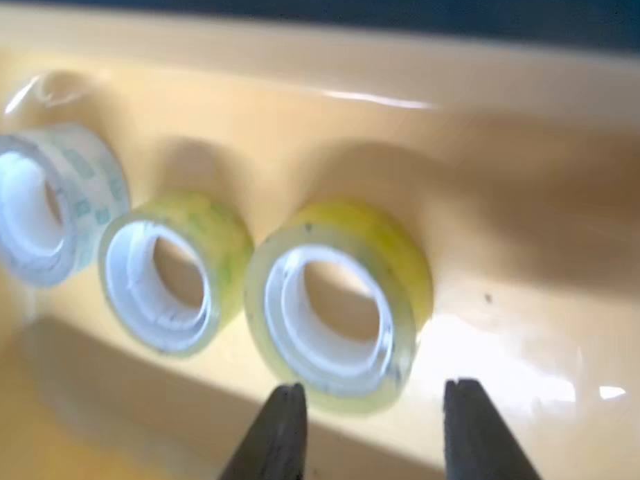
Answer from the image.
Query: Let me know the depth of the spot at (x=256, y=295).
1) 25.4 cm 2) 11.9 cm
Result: 2
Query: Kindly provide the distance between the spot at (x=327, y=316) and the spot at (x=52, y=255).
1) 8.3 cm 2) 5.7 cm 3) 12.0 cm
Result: 1
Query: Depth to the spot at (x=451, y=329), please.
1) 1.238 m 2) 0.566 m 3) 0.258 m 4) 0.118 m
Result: 4
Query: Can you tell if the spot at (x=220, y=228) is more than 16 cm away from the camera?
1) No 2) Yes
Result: 1
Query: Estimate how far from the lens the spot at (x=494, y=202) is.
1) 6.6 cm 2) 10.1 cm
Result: 2
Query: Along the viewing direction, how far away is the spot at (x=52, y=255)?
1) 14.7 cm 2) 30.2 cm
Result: 1
